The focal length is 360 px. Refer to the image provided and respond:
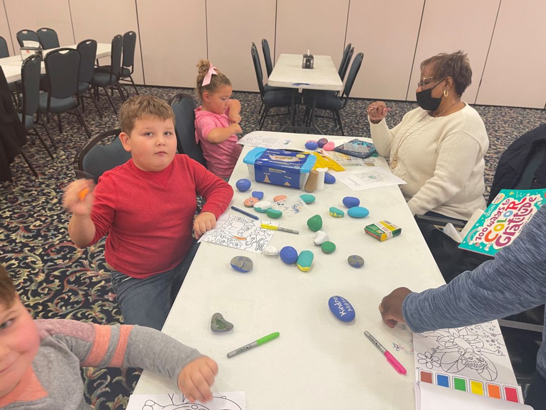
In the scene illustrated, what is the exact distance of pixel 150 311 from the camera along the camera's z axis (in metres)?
1.26

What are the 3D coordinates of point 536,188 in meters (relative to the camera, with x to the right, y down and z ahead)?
(1.02, -0.07, 1.40)

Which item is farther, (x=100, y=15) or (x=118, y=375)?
(x=100, y=15)

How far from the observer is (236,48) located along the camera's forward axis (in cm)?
595

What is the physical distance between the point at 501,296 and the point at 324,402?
1.29 feet

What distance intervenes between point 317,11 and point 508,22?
2.86m

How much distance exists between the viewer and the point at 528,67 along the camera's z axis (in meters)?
5.71

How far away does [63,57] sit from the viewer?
3.54 meters

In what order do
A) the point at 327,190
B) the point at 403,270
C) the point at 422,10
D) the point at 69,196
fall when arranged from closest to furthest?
the point at 69,196 → the point at 403,270 → the point at 327,190 → the point at 422,10

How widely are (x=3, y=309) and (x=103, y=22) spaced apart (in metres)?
6.60

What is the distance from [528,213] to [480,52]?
18.5 feet

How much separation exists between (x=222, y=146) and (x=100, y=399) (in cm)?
135

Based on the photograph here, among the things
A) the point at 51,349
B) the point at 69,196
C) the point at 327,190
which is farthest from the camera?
the point at 327,190

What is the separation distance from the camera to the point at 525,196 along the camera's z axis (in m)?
1.22

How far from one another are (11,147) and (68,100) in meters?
1.25

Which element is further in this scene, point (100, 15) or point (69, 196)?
point (100, 15)

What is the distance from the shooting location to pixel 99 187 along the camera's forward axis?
47.4 inches

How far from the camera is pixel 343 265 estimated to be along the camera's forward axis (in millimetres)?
1096

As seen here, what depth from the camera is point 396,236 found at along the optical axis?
1.24 m

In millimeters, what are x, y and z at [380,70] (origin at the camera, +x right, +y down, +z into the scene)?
(1750, -2176, 5871)

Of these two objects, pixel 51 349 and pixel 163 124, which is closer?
pixel 51 349

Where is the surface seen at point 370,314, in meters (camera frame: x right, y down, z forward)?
(0.25, 0.28, 0.93)

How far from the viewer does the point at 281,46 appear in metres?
5.88
